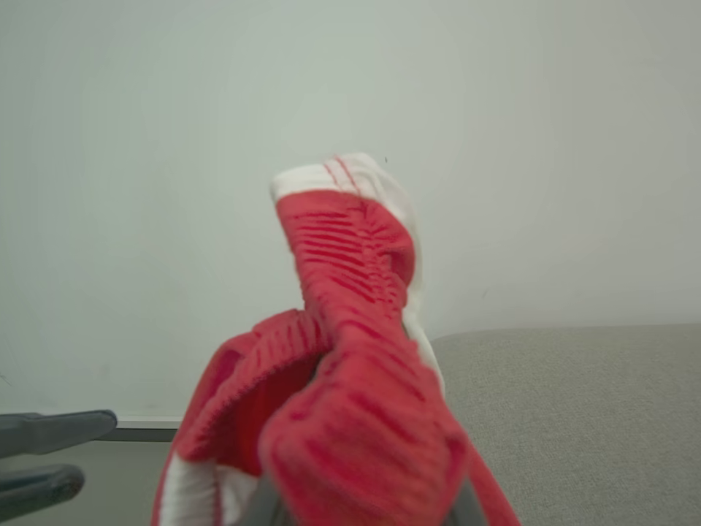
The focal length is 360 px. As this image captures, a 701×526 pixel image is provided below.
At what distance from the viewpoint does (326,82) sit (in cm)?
58.0

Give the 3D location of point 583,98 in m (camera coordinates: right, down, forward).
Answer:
(0.364, -0.258, 0.541)

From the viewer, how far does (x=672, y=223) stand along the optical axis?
1.870 feet

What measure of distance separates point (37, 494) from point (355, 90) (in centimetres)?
59.0

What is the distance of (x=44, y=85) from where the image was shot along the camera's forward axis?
2.048 feet

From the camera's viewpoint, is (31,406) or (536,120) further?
(31,406)

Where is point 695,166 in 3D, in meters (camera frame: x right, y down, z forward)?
(0.570, -0.162, 0.542)

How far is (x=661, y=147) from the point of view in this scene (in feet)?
1.779

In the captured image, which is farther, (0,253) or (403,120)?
(0,253)

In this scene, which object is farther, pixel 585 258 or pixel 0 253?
pixel 0 253

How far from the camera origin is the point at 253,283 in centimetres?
68.4

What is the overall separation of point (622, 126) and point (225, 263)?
71.8 cm

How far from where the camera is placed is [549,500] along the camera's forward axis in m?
0.256

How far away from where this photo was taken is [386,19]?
1.796 feet

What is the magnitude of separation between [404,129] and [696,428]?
530 millimetres

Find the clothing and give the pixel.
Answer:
(352,365)

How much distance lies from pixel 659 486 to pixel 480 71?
0.566 m

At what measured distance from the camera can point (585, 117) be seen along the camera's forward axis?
54.7 centimetres
